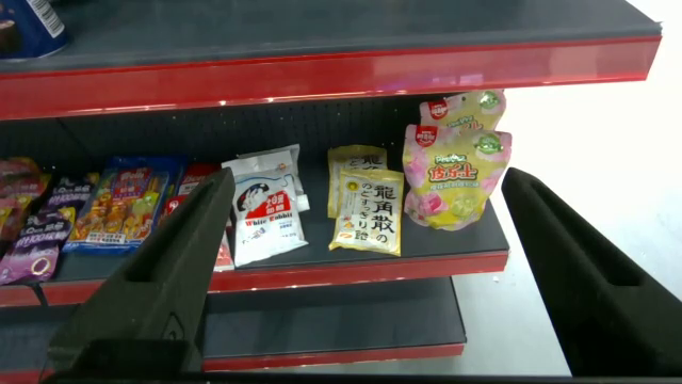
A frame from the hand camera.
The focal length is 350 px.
Prompt: the depth at pixel (435, 301)? Measure in inches. Round it. Answer in a sentence.
Response: That's 40 in.

Prompt: Along the viewing direction, how far away is pixel (242, 211)? Measure in inches. Round it. Tell me briefly.
Response: Around 26 in.

Prompt: the depth at pixel (265, 250)? Measure in inches. Round it. Tell me briefly.
Response: Somewhere near 26 in.

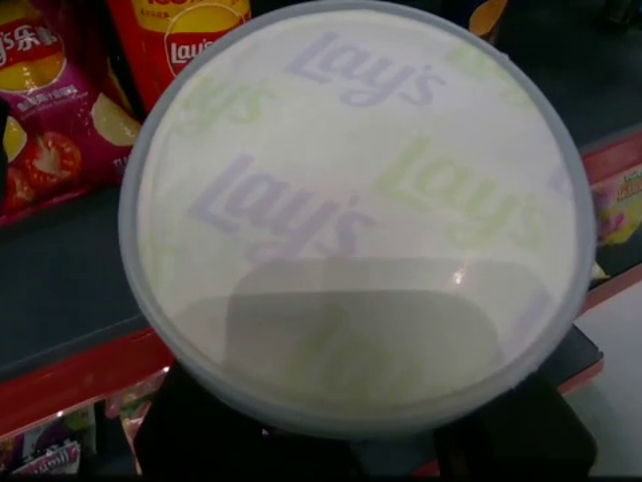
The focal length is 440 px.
Prompt: the depth at pixel (106, 165)? Measure in inches. Round it. Answer in a sentence.
Response: That's 15 in.

Prompt: Along the viewing direction, how far away is pixel (618, 383)? Measure in inches. Round it. Tell me briefly.
Response: Around 48 in.

Prompt: the depth at pixel (8, 296)? Measure in inches. Round it. Tell me briefly.
Response: Somewhere near 13 in.

